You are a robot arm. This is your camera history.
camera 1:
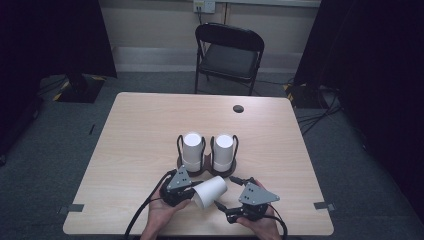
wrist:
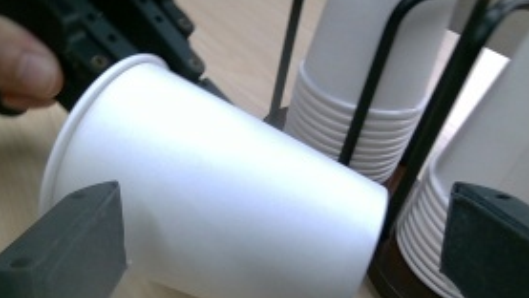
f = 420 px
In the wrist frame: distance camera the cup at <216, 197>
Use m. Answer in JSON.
{"answer_m": 0.117}
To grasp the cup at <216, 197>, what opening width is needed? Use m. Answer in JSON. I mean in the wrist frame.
{"answer_m": 0.061}
